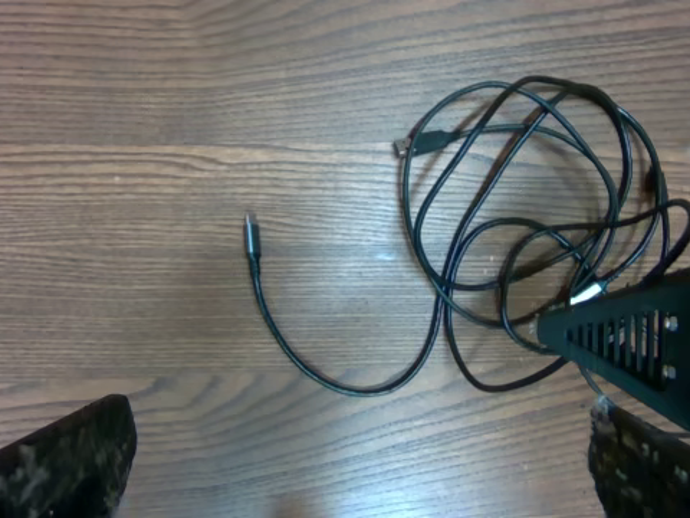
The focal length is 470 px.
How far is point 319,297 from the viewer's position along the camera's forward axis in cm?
34.0

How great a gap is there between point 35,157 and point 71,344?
0.130 meters

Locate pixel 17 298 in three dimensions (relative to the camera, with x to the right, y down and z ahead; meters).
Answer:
(-0.223, 0.027, 0.329)

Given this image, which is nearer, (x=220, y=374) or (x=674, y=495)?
(x=674, y=495)

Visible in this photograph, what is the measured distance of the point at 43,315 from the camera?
1.082 ft

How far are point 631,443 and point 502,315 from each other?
270 millimetres

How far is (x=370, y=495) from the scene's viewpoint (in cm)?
34.3

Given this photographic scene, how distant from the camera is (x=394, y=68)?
0.341 m

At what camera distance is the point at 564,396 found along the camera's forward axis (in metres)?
0.351

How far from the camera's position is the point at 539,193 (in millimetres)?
348

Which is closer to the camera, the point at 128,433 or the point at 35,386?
the point at 128,433

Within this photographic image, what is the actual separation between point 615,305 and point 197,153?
0.910 ft

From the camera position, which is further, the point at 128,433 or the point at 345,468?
the point at 345,468

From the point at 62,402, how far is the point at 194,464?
0.100 metres

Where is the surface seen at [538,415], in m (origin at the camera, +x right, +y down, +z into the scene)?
(0.149, 0.120, 0.350)

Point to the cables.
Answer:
(529, 229)

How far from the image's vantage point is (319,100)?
338 millimetres

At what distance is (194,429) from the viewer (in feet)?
1.102
